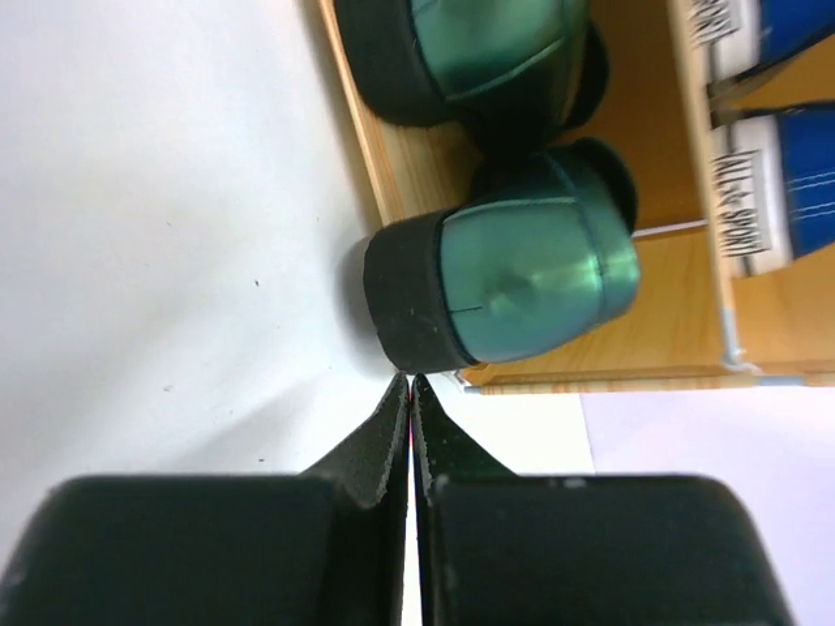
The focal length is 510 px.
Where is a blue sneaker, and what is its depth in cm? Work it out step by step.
Pixel: (775, 162)
Edges: (774, 110), (774, 269)
Size in the image = 269 − 110 = 159 px
Physical size ≈ 6.6 cm
Distance from the camera = focal length × physical size ÷ size in the image = 510 × 6.6 ÷ 159 = 21.2 cm
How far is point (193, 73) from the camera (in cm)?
18.3
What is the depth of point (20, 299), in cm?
13.1
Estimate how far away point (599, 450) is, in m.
0.579
